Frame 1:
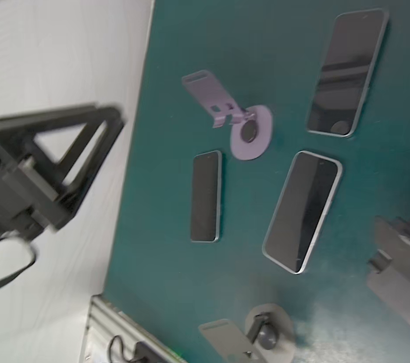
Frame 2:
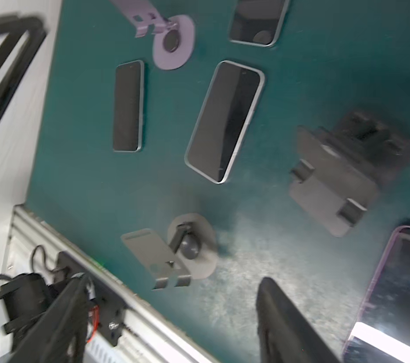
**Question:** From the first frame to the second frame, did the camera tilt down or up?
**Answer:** Down

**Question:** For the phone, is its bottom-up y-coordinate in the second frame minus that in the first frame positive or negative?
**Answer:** Positive

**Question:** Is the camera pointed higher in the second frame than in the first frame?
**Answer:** No

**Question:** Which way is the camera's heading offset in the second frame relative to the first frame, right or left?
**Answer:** Right

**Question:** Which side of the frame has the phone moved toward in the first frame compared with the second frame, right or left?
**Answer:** Right

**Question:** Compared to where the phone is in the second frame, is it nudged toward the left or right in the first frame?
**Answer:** Right

